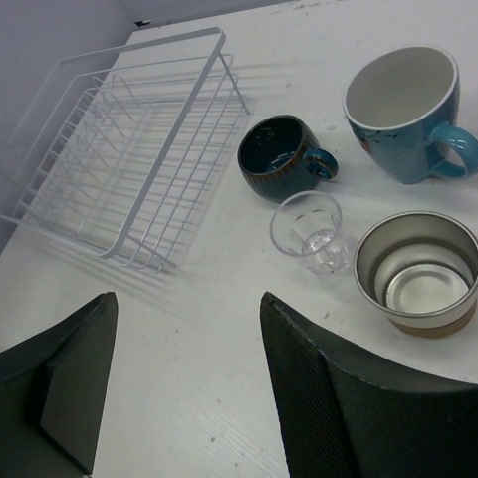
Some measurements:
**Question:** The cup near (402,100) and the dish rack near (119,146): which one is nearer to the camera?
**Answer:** Pretty sure it's the cup.

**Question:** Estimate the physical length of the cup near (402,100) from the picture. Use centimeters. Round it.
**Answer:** 11cm or so.

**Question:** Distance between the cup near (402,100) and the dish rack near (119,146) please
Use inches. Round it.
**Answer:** They're about 18in apart.

